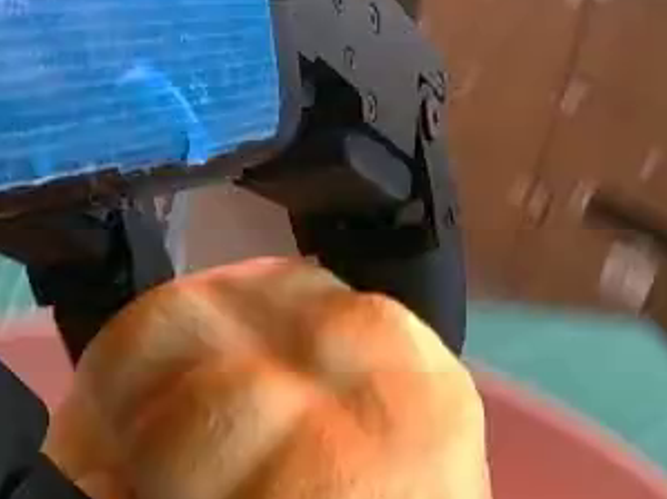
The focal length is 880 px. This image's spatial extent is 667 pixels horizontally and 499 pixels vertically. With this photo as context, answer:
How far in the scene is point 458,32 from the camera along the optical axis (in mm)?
2513

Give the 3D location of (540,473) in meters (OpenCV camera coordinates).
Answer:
(0.050, 0.055, 0.213)

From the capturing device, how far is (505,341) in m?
0.461

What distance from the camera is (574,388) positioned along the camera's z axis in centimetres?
42.8

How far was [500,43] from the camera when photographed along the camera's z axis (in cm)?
235.9

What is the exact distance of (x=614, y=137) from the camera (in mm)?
2032

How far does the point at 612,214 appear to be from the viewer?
6.169ft

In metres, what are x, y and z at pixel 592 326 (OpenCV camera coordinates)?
(0.146, 0.044, 0.505)

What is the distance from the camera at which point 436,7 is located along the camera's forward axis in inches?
102.17

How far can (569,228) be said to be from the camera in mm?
2077

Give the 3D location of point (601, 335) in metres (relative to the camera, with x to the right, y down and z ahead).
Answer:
(0.148, 0.048, 0.493)

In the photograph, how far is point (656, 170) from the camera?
6.354 ft
